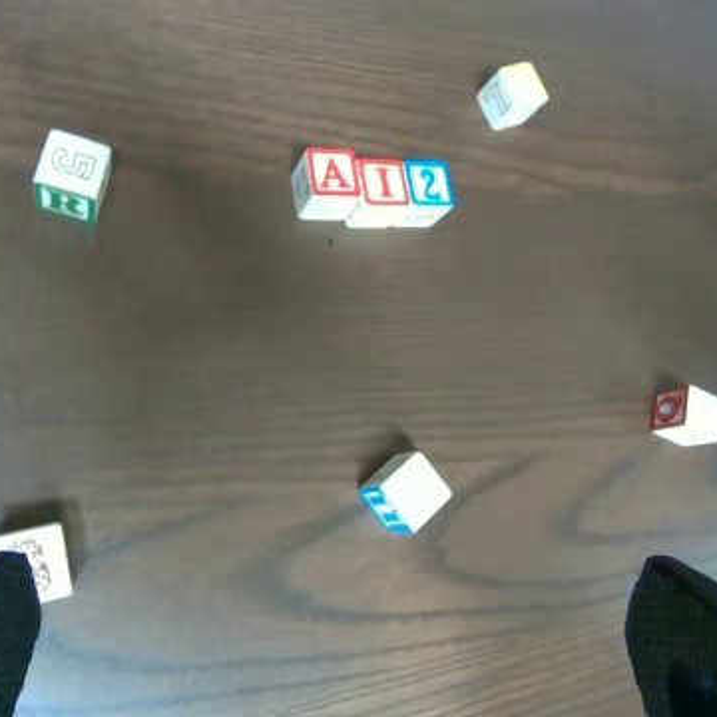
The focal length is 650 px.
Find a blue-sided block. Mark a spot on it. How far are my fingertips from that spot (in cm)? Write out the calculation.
Where the fingertips would meet: pixel (321, 589), depth ≈ 9.5 cm
Blue-sided block: pixel (431, 186), depth ≈ 38.3 cm
Forward = object depth − fingertip depth = 38.3 − 9.5 = 28.8 cm
Right of the fingertips ≈ 6.2 cm
Down from the fingertips ≈ -13.7 cm
Distance = √(forward² + right² + down²) = √(28.8² + 6.2² + (-13.7)²) = 32.5 cm
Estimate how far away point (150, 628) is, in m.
0.301
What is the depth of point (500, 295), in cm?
41.9
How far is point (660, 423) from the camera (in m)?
0.428
